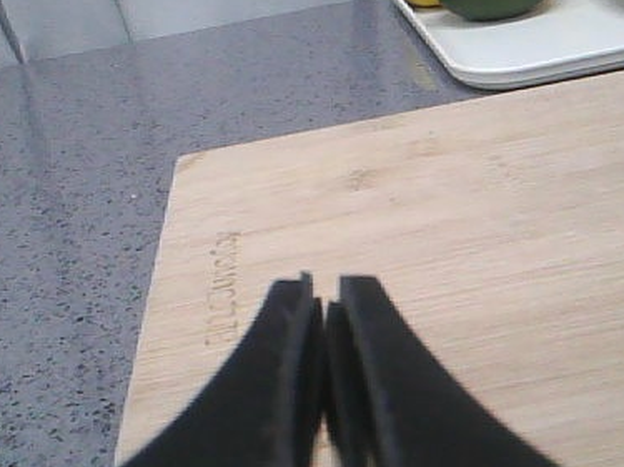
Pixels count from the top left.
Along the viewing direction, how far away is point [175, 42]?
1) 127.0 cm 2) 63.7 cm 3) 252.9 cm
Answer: 2
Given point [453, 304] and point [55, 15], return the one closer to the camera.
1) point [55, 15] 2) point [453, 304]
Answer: 2
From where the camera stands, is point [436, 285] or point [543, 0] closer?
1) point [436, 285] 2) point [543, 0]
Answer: 1
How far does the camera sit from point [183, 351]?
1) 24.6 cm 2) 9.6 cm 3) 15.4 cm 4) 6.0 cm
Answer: 1
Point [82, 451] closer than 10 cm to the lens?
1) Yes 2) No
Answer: 2
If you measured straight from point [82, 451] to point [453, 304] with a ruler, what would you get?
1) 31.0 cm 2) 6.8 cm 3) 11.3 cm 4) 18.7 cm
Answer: 3
